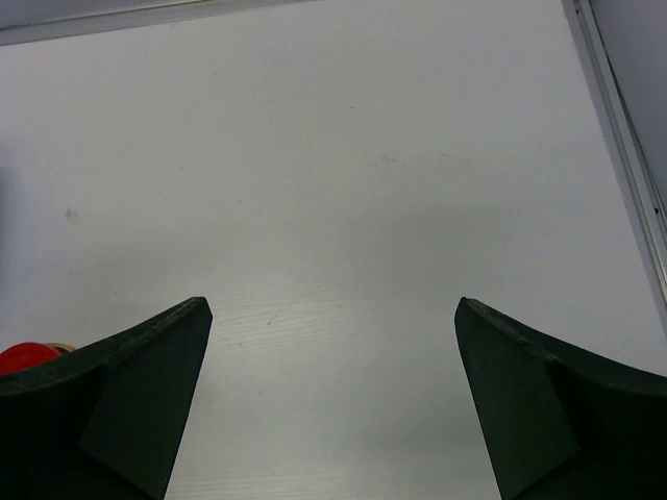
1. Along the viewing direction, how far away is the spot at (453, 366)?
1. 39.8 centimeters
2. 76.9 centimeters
1. 39.8 centimeters
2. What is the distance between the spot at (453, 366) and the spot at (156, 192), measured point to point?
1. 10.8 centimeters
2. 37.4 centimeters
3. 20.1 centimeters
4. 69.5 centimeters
2. 37.4 centimeters
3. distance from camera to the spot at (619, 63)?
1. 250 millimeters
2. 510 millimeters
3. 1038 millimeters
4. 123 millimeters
2. 510 millimeters
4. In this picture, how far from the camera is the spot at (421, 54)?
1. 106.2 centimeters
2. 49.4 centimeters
2. 49.4 centimeters
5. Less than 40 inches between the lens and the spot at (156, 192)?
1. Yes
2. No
1. Yes
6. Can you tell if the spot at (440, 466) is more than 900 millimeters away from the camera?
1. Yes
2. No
2. No
